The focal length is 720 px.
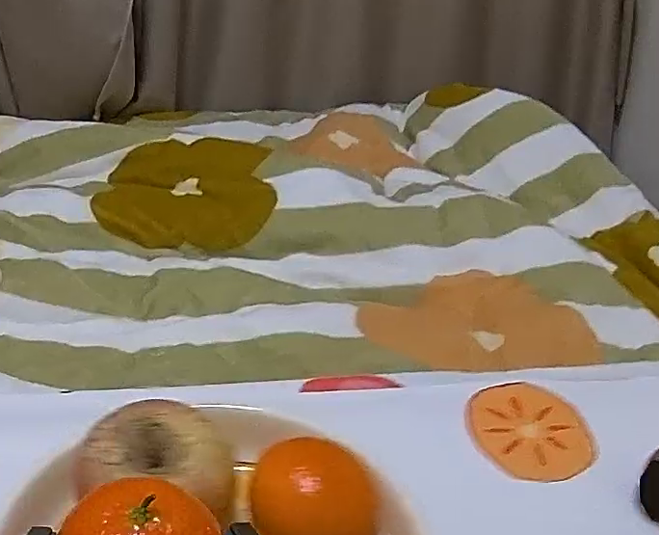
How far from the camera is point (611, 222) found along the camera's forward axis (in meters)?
1.072

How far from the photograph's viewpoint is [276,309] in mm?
812

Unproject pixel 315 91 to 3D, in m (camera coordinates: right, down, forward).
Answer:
(-0.017, -0.358, 1.441)

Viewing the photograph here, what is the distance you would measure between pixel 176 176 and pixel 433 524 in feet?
2.535

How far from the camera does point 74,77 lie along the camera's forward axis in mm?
1184

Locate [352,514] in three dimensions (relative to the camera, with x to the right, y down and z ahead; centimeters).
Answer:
(1.3, 10.6, 30.2)

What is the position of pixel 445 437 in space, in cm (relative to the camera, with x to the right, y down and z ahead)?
(7.0, 9.6, 41.1)

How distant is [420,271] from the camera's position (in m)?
0.895

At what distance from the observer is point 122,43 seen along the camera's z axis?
115.0 centimetres

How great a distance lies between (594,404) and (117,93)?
40.14 inches

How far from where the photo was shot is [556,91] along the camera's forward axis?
1542 mm

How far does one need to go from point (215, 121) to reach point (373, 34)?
0.382 m

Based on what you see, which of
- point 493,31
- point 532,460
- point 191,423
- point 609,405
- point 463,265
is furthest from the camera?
point 493,31

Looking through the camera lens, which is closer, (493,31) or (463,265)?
(463,265)

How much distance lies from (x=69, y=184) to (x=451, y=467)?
82.2cm

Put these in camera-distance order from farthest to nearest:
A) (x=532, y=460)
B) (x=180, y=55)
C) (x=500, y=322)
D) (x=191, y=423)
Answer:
1. (x=180, y=55)
2. (x=500, y=322)
3. (x=532, y=460)
4. (x=191, y=423)

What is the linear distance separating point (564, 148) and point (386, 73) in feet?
1.459

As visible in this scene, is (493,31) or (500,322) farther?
(493,31)

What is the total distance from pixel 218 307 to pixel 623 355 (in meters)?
0.484

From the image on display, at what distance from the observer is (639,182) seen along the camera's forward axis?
147.9cm

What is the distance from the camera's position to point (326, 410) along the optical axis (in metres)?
0.424

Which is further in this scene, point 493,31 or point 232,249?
point 493,31

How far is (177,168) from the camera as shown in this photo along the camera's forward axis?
1.037 meters
